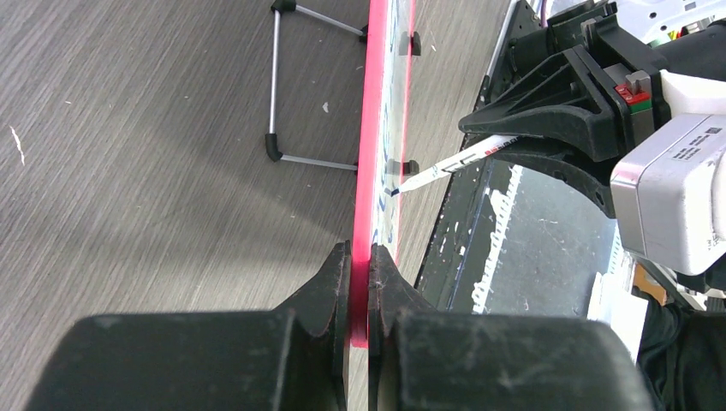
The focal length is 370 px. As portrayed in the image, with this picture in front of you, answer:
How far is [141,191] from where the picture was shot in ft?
0.931

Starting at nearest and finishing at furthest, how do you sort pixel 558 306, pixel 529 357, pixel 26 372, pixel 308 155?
pixel 529 357
pixel 26 372
pixel 308 155
pixel 558 306

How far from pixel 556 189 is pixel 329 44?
45.3 centimetres

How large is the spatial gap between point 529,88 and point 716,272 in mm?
155

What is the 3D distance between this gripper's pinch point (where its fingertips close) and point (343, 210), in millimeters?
238

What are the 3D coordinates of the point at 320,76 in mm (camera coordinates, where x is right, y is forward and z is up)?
(-43, 374, 133)

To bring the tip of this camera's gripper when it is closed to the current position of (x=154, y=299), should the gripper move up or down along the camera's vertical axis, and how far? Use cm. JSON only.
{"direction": "down", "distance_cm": 5.3}

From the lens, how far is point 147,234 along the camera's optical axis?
0.936 feet

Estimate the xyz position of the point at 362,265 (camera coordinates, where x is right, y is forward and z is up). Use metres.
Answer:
(0.000, 0.114, -0.018)

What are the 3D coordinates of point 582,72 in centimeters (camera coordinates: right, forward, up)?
(11.6, 19.4, 7.2)

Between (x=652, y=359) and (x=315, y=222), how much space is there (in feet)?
3.200

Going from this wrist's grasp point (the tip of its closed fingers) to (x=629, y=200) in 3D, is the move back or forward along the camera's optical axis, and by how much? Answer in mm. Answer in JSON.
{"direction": "back", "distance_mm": 27}

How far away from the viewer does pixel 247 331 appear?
1.30 inches

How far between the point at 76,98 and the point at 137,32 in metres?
0.069

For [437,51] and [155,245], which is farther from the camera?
[437,51]

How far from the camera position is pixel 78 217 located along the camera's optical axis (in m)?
0.261

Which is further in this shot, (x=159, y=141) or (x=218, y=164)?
(x=218, y=164)

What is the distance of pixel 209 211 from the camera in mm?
311

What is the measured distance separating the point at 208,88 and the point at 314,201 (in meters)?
0.138

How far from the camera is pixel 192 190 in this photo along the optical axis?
0.304 meters

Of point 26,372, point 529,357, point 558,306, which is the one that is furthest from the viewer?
point 558,306

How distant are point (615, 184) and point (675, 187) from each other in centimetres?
1.8

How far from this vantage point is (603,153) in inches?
6.54

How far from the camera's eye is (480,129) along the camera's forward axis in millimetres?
245

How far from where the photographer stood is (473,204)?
1.646 ft

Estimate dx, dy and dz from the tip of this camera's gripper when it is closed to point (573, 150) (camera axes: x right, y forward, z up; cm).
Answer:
(11.9, 5.4, 5.0)

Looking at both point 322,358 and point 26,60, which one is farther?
point 26,60
